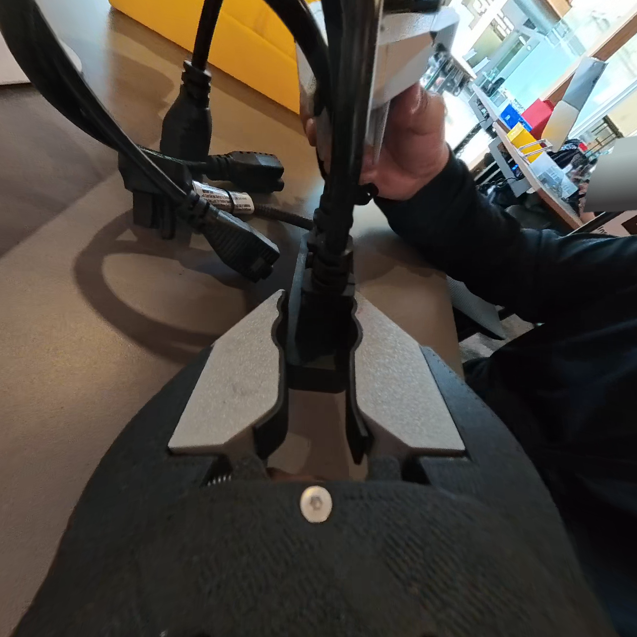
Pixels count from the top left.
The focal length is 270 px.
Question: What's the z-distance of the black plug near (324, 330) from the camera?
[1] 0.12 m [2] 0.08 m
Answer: 1

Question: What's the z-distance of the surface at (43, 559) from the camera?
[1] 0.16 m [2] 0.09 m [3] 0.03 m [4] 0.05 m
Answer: 2

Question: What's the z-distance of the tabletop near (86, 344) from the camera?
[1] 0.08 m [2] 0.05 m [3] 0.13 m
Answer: 3

